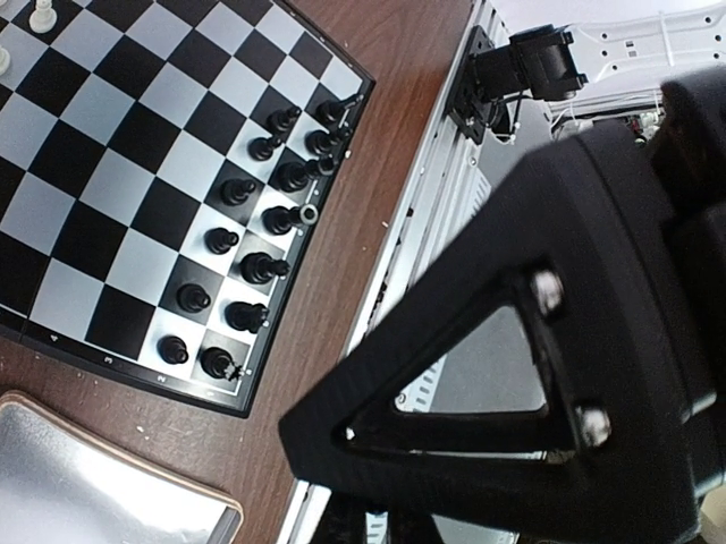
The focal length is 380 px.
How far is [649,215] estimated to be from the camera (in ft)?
0.146

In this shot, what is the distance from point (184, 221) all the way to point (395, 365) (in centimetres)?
17.2

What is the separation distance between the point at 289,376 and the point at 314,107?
0.193 m

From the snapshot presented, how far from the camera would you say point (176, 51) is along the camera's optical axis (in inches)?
7.01

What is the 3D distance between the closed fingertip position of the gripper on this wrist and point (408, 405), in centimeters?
26.0

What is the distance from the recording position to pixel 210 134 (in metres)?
0.199

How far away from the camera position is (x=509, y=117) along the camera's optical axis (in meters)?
0.492

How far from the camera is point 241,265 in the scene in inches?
8.53

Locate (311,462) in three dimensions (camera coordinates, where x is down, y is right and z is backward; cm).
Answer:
(3.9, -1.3, -7.5)

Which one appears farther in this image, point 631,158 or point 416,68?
point 416,68

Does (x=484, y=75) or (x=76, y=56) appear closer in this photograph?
(x=76, y=56)

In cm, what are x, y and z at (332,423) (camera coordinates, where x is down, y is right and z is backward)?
(2.8, -0.8, -7.3)

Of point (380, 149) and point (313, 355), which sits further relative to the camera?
point (380, 149)

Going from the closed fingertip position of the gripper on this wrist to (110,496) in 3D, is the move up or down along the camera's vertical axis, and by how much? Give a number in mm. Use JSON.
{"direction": "down", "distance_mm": 73}

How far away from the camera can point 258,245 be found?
225 millimetres

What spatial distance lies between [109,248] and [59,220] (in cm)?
3.1

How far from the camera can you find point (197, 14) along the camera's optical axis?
0.603 feet

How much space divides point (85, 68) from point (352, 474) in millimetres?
225

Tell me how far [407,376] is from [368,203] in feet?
0.848

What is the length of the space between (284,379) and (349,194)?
15.0 cm

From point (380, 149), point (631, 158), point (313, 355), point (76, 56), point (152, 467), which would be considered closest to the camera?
point (631, 158)

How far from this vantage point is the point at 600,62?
30.1 cm

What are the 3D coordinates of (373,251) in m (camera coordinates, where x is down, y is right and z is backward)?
(-0.026, 0.001, -0.318)

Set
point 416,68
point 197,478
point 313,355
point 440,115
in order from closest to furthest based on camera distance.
point 197,478, point 313,355, point 416,68, point 440,115

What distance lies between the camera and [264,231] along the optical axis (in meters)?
0.228

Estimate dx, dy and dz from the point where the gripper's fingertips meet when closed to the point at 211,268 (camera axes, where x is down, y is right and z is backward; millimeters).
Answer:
(-61, -93, -111)

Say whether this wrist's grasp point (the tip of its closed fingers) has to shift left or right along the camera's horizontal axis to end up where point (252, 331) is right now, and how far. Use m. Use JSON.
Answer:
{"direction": "left", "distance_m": 0.067}
